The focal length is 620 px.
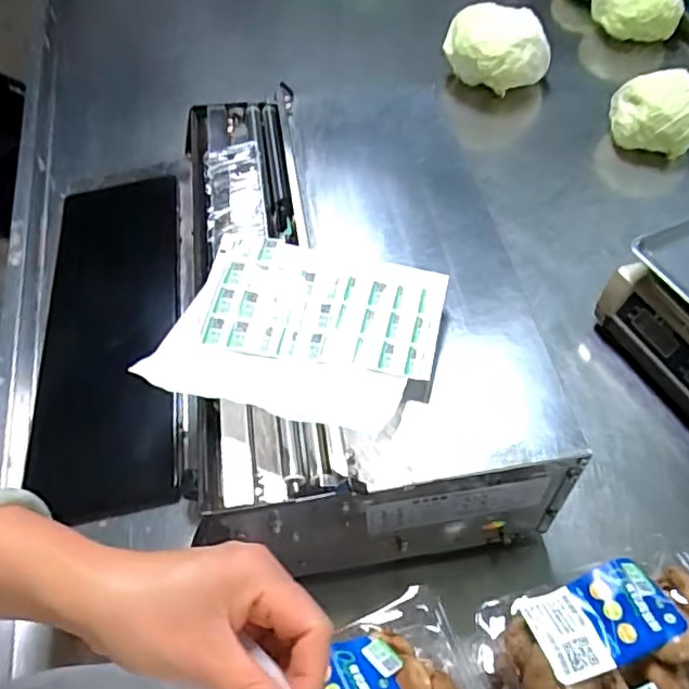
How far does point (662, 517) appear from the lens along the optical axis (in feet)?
1.860

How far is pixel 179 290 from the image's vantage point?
620 mm

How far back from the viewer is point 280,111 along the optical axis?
0.669 metres

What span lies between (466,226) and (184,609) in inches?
16.34

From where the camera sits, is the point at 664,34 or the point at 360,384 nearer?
the point at 360,384

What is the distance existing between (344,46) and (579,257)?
56.8cm

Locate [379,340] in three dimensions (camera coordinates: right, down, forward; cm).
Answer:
(2.7, -0.3, 47.4)

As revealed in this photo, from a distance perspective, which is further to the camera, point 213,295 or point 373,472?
point 213,295

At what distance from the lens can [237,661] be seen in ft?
0.893

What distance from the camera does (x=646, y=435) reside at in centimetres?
62.3

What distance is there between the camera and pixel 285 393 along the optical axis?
43.7 centimetres

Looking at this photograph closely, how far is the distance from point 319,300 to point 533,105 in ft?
2.215

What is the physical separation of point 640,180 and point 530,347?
1.757ft

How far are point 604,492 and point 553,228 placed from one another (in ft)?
1.157

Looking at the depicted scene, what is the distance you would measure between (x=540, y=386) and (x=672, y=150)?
0.570m

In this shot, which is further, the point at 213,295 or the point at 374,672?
the point at 213,295

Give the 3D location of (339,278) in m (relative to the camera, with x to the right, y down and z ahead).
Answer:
(-0.004, -0.053, 0.505)

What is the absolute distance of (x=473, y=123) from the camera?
97.4 cm

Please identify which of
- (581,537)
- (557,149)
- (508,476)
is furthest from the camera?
(557,149)

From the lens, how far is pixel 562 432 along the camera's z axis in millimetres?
440

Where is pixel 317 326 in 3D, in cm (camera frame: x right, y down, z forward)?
(-2.0, -1.4, 48.5)

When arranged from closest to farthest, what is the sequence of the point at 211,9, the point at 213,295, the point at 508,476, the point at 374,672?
the point at 374,672, the point at 508,476, the point at 213,295, the point at 211,9

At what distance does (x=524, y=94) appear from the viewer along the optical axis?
38.76 inches
